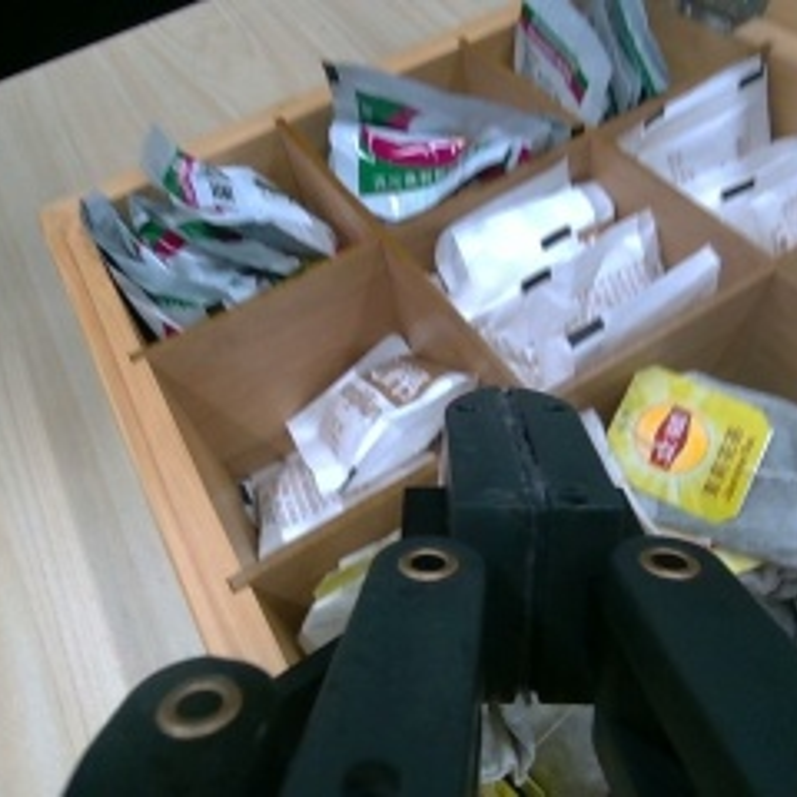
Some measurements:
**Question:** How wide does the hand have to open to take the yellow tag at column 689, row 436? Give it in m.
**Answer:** 0.031 m

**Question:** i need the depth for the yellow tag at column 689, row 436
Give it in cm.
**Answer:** 15.9 cm

